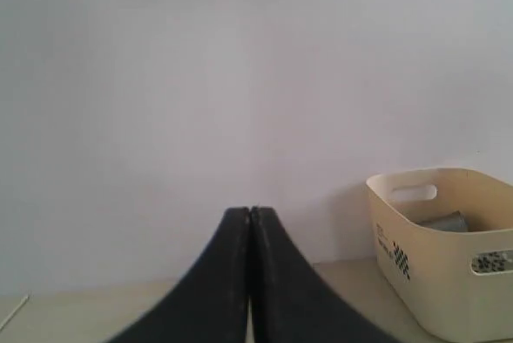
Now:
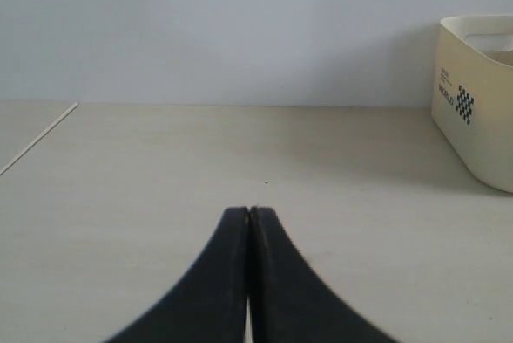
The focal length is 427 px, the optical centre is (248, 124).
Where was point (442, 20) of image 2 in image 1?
[368, 180]
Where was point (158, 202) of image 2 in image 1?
out of view
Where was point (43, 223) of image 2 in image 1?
out of view
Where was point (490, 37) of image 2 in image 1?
[411, 191]
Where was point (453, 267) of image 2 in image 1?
out of view
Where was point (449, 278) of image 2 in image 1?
out of view
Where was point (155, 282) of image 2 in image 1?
out of view
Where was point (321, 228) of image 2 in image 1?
out of view
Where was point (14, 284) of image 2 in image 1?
out of view
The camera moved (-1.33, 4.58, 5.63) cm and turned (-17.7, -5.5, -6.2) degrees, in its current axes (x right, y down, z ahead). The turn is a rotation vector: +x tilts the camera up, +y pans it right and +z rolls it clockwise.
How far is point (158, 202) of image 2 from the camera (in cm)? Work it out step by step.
Same point in image 1: out of view, so can't triangulate
Depth ≈ 48.8 cm
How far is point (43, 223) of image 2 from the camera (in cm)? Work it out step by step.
Same point in image 1: out of view, so can't triangulate
Depth ≈ 46.4 cm
